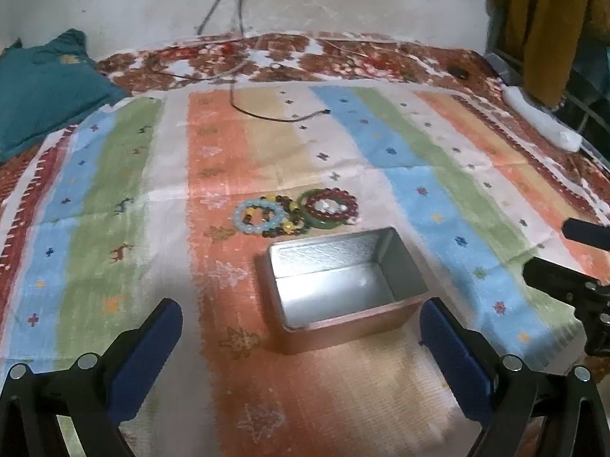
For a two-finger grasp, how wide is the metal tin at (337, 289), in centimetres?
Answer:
10.8 centimetres
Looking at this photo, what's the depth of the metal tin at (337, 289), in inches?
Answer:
12.8 inches
